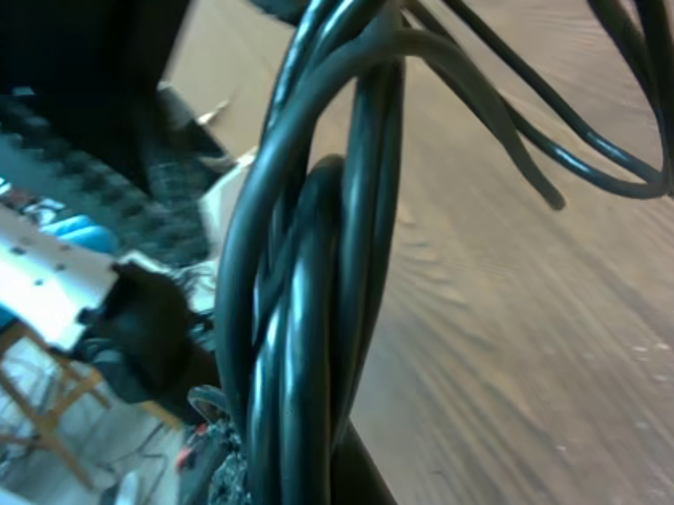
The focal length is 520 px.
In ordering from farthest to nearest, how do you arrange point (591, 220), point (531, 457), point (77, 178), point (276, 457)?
point (591, 220)
point (531, 457)
point (77, 178)
point (276, 457)

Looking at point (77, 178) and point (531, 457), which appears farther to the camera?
point (531, 457)

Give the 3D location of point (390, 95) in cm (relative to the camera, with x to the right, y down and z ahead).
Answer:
(0.8, -2.3, 7.7)

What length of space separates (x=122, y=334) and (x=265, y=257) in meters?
0.335

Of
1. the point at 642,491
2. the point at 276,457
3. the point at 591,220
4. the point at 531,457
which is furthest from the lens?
the point at 591,220

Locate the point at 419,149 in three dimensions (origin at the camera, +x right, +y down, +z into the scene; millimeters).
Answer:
(96, -120, 611)

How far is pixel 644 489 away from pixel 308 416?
0.855 feet

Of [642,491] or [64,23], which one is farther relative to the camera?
[642,491]

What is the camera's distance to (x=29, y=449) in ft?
9.012

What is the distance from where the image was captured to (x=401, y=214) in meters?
0.539

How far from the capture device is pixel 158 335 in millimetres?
384

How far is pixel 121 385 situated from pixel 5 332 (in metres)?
1.921

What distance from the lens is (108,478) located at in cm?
216.9

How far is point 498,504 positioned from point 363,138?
28.0cm

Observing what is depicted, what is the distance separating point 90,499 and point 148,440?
32.8 cm

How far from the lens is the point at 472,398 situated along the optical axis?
347mm

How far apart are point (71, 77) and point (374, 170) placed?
120mm

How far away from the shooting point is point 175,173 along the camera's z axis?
0.489ft

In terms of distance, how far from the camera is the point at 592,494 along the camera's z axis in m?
0.270

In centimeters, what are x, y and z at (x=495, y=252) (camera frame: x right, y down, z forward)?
(12.6, 0.0, 42.6)

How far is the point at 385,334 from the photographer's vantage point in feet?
1.429

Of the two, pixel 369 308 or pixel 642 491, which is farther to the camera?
pixel 642 491

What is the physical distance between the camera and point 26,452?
2755 millimetres
